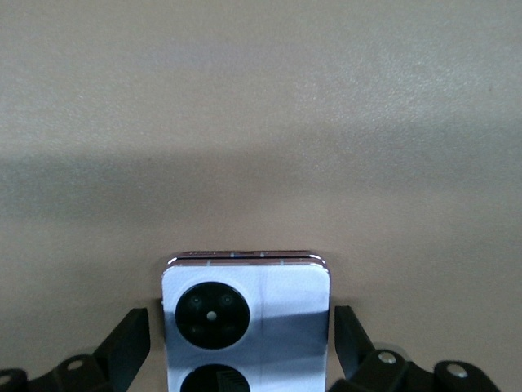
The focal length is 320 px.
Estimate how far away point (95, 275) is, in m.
0.147
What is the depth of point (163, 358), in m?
0.156
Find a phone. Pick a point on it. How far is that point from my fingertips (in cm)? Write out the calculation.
Where the fingertips would meet: at (242, 312), depth ≈ 16.4 cm
Phone: at (247, 312), depth ≈ 13.5 cm
Ahead = object depth - fingertip depth = 13.5 - 16.4 = -2.9 cm
Right of the fingertips ≈ 0.4 cm
Down from the fingertips ≈ -1.1 cm
Distance = √(ahead² + right² + down²) = √((-2.9)² + 0.4² + (-1.1)²) = 3.1 cm
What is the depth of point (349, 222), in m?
0.147
